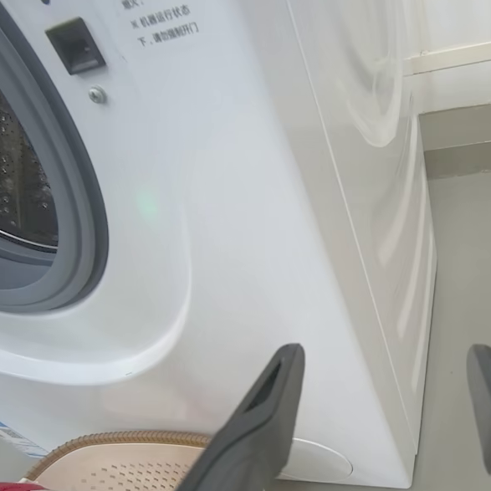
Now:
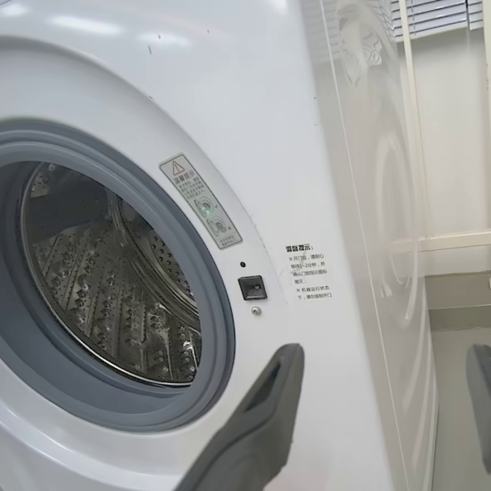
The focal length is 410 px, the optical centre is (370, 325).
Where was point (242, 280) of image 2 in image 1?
[54, 34]
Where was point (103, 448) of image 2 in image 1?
[1, 336]
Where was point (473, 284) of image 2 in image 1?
[481, 116]
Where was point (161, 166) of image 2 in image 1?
out of view
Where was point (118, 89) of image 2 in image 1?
out of view
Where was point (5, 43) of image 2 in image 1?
out of view
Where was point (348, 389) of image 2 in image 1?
[274, 224]
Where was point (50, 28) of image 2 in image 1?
out of view
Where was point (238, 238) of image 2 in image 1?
out of view
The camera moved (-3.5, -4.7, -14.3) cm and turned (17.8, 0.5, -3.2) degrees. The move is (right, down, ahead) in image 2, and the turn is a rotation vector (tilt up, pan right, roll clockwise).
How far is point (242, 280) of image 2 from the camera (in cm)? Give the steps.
In image 1: (54, 34)
Lens distortion: too large to triangulate
Estimated depth ≈ 37.5 cm
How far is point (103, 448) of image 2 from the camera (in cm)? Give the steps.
In image 1: (1, 336)
Lens distortion: too large to triangulate
Estimated depth ≈ 53.3 cm
